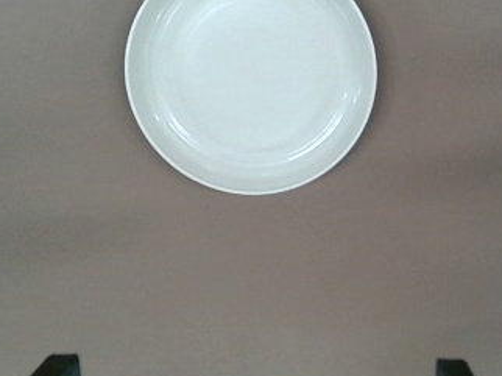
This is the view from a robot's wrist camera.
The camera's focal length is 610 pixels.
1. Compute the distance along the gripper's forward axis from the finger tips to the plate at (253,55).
The plate at (253,55): 338 mm.
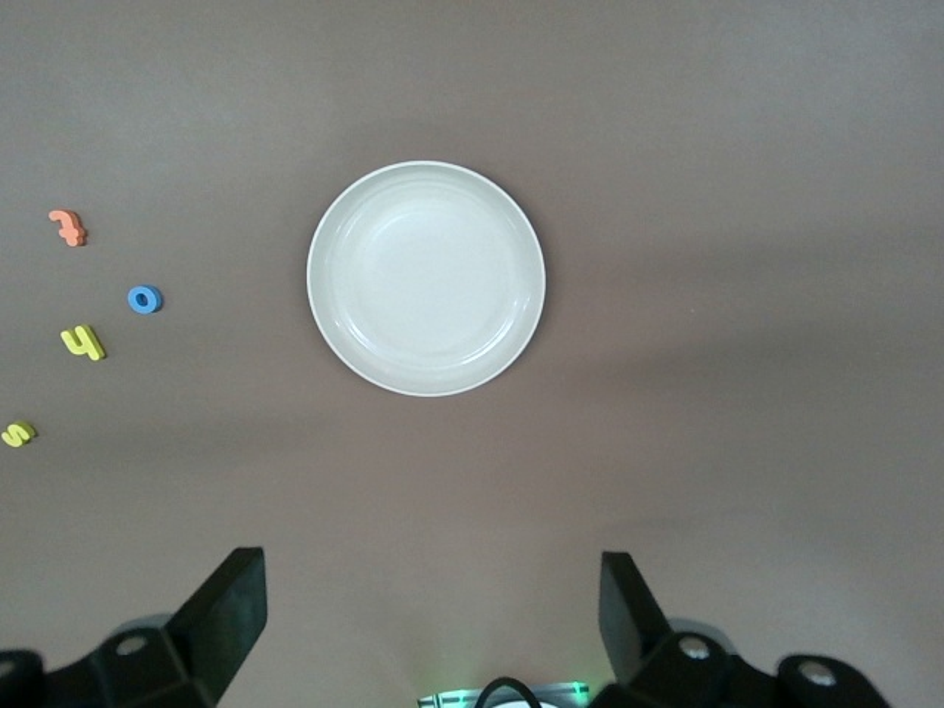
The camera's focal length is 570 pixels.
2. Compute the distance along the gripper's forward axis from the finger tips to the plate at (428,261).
The plate at (428,261): 337 mm.
